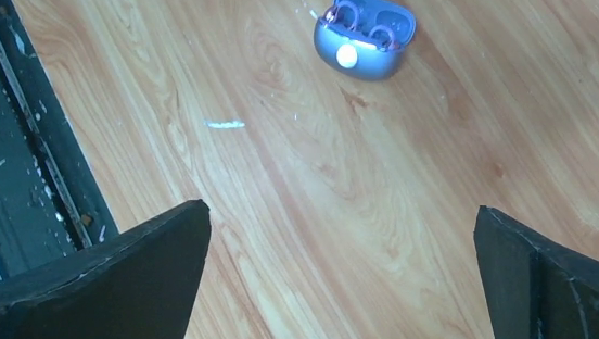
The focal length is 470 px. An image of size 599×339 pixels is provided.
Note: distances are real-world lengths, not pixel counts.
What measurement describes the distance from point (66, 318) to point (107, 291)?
0.042ft

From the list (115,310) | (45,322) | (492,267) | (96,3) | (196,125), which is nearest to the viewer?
(45,322)

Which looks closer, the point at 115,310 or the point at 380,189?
the point at 115,310

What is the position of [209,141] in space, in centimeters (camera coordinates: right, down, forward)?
(-6.5, -2.1, 36.0)

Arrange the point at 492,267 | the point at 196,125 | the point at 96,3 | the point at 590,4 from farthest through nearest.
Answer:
the point at 96,3
the point at 196,125
the point at 590,4
the point at 492,267

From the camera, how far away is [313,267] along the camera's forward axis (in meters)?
0.328

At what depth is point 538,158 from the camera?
29.3 centimetres

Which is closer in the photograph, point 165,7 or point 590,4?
point 590,4

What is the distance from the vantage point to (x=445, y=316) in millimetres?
299

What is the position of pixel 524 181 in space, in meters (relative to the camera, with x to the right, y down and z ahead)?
(0.150, 0.008, 0.294)

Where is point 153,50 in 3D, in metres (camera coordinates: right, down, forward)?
(-0.114, -0.094, 0.383)

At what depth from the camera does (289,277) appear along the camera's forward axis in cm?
33.1

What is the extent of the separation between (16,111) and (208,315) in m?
0.237

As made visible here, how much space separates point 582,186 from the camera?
0.284 meters

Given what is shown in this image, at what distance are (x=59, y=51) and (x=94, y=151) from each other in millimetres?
93

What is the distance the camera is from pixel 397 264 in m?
0.312

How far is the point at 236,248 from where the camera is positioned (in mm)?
345

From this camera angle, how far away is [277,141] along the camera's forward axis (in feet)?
1.133

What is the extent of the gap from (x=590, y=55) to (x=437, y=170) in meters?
0.130

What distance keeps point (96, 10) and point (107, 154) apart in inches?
4.82

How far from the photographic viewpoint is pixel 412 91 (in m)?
0.322

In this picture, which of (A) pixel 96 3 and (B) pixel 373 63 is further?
(A) pixel 96 3

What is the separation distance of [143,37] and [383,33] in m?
0.197
